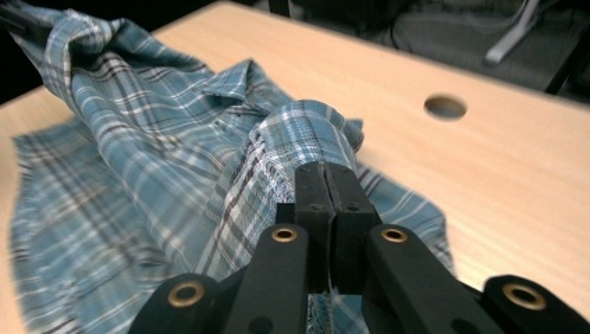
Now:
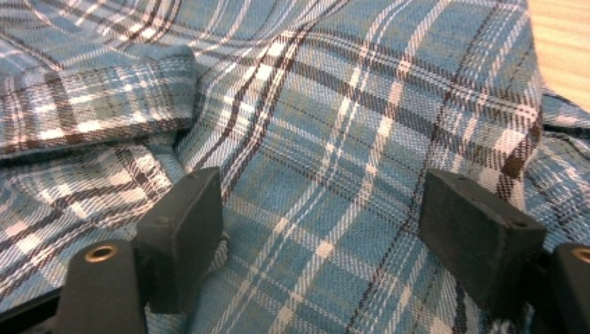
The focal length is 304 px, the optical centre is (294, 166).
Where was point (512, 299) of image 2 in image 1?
on the gripper
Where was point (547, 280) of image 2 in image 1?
on the gripper
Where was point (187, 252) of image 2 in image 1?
on the gripper
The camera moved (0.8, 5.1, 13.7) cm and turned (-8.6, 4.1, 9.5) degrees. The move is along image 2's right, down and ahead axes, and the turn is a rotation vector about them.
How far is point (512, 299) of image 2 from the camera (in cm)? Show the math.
In image 1: it moves with the camera, so can't triangulate
Depth ~ 6.4 cm
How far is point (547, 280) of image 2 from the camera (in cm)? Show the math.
In image 1: it moves with the camera, so can't triangulate
Depth ~ 5.9 cm
